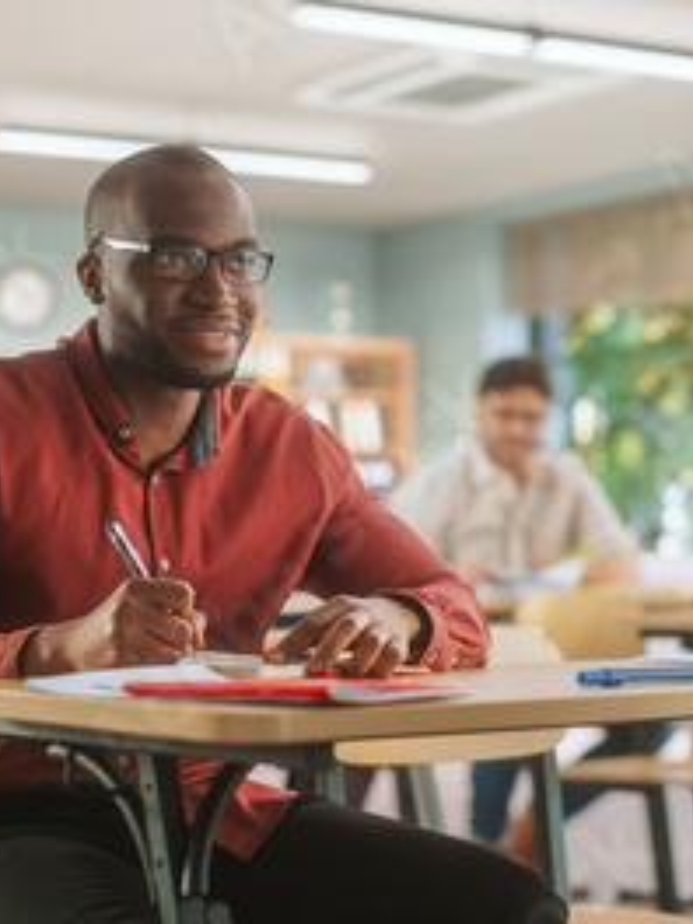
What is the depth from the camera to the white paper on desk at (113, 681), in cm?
153.5
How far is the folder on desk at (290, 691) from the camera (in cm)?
142.2
